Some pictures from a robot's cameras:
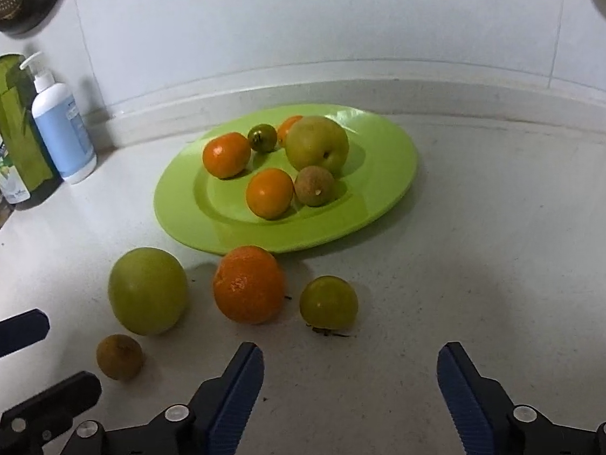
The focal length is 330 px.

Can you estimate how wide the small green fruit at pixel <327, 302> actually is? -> 0.030 metres
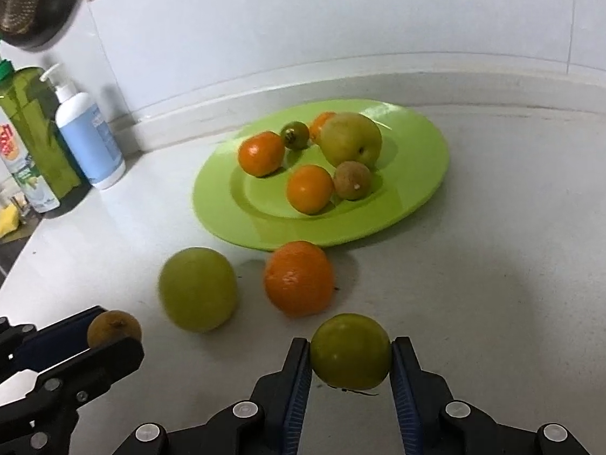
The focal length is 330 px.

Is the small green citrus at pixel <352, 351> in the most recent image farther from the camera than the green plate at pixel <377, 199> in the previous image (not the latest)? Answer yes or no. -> No
